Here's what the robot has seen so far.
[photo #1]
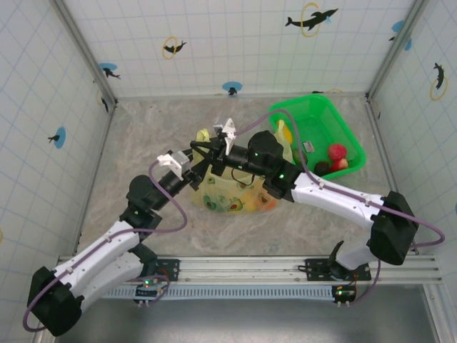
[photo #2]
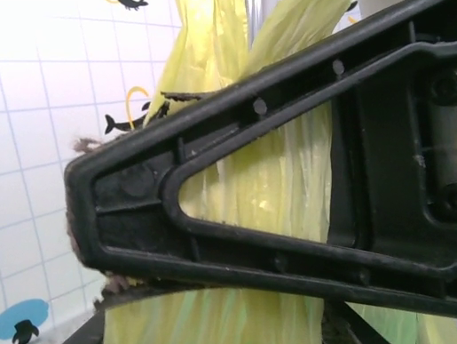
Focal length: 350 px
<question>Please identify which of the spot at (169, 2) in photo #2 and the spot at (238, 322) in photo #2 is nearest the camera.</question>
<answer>the spot at (238, 322) in photo #2</answer>
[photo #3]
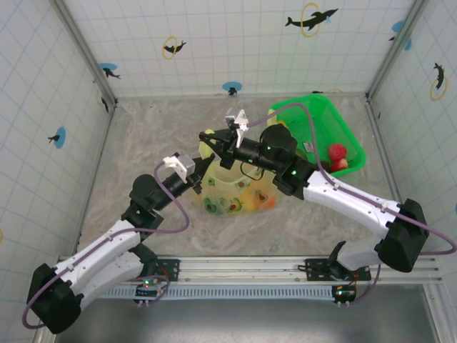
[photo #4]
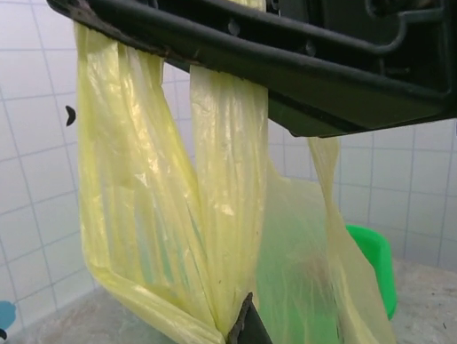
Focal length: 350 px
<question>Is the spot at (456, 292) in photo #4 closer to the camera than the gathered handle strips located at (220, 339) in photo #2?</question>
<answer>no</answer>
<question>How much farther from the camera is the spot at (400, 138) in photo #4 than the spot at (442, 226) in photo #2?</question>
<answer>0.63 metres</answer>
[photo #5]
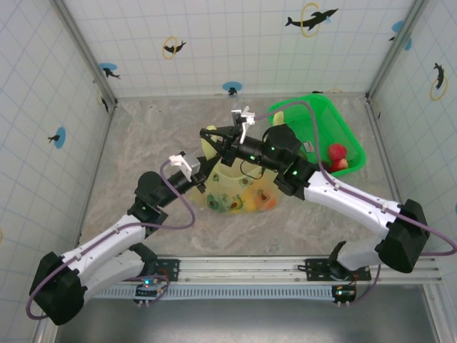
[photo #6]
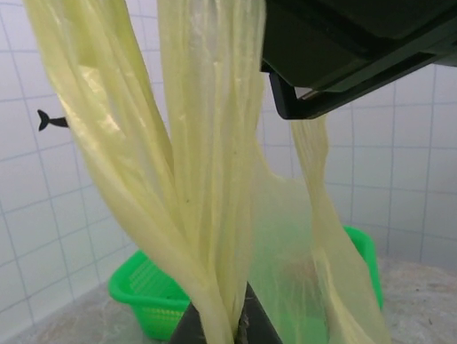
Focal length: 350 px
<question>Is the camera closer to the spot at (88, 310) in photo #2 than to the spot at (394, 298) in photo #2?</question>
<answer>no</answer>
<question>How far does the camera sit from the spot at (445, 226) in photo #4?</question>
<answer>0.69 metres</answer>
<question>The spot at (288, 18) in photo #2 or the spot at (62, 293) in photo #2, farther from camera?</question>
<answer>the spot at (62, 293) in photo #2</answer>
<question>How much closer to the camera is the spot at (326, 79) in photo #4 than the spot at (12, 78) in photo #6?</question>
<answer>0.48 metres</answer>
